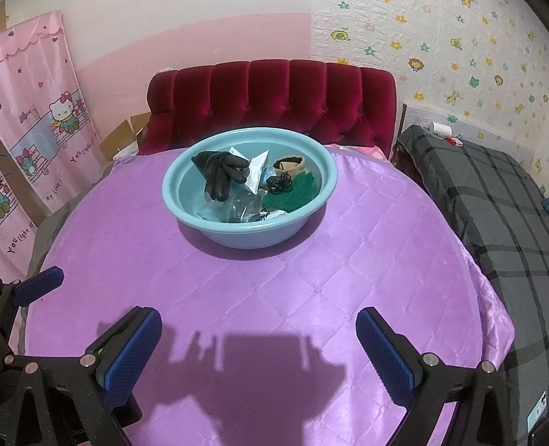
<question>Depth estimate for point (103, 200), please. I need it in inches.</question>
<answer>about 17.4in</answer>
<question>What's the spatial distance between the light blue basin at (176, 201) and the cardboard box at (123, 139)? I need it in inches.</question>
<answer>about 46.2in</answer>
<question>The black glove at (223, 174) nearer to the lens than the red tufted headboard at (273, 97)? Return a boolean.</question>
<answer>true</answer>
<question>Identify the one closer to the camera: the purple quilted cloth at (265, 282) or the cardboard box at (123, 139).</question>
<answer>the purple quilted cloth</answer>
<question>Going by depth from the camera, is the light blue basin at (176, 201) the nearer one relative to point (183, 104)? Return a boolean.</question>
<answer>true</answer>
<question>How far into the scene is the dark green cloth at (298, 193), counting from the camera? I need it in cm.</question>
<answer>about 35.0cm</answer>
